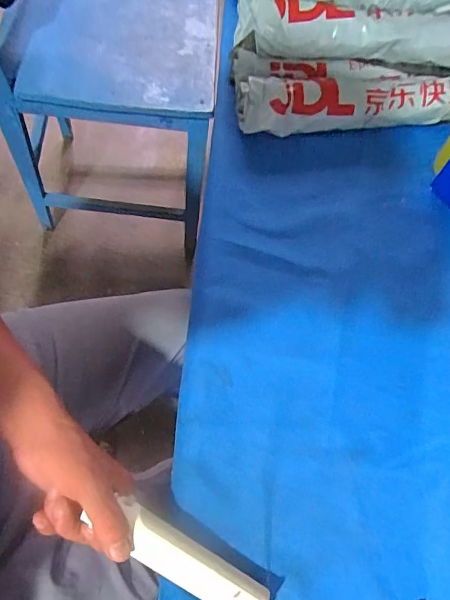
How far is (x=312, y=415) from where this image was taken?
0.35 metres

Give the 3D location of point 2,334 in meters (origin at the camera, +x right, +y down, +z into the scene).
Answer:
(-0.185, 0.033, 0.331)

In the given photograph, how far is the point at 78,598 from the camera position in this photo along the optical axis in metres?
0.34

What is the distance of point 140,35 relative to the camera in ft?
2.91

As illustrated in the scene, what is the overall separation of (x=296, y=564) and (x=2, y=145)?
4.538 ft

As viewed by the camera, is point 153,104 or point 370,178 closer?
point 370,178

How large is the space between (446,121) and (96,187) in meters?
0.98

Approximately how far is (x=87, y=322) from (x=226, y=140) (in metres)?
0.27

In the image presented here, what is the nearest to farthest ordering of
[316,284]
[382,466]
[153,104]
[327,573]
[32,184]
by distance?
[327,573] < [382,466] < [316,284] < [153,104] < [32,184]

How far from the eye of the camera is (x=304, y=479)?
32.5 cm

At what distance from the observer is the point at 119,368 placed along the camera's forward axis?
48.3 centimetres

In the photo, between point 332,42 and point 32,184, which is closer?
point 332,42

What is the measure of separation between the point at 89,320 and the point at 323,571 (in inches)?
14.73

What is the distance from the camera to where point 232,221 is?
1.439 ft

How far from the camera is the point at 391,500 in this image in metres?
0.32

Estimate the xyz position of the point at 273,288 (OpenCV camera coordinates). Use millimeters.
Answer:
(48, -5, 411)

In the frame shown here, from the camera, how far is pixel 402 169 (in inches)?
19.23

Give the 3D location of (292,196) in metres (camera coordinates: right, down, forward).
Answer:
(0.071, -0.102, 0.460)

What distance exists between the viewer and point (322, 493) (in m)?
0.32

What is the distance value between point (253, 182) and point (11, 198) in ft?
3.20

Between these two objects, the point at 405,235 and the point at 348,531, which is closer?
the point at 348,531

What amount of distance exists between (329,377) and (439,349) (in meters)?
0.11

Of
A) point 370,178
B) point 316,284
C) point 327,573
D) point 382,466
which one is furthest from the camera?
point 370,178
